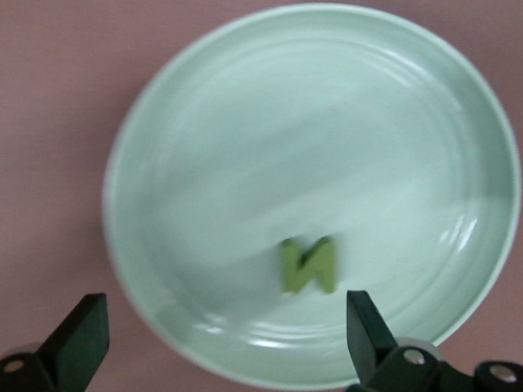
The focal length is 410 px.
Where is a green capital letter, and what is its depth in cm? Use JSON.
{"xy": [318, 262], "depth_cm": 21.9}
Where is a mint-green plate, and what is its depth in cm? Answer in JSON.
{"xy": [308, 123], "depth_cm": 20.5}
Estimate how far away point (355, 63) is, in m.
0.196
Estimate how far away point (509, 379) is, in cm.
9.2
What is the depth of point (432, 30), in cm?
19.9
